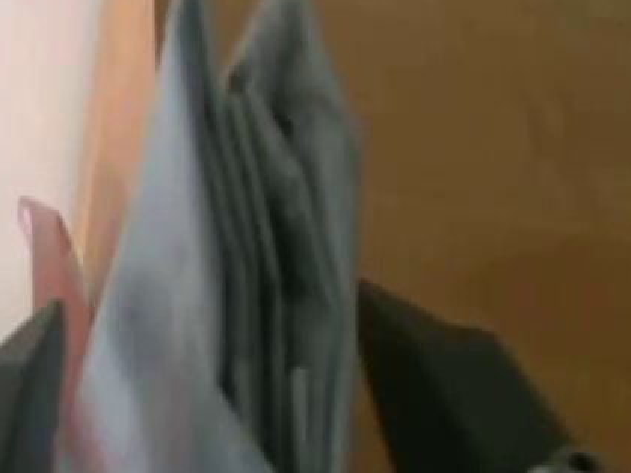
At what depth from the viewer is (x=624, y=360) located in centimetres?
18.7

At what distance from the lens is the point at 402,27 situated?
21.8 centimetres

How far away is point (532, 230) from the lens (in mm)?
196

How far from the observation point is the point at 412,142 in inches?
7.71

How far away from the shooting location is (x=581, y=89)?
0.236 m

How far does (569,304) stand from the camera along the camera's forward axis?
0.619 feet

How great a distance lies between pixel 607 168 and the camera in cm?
22.0

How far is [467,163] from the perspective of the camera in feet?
0.655

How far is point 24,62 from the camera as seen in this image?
35.8 centimetres
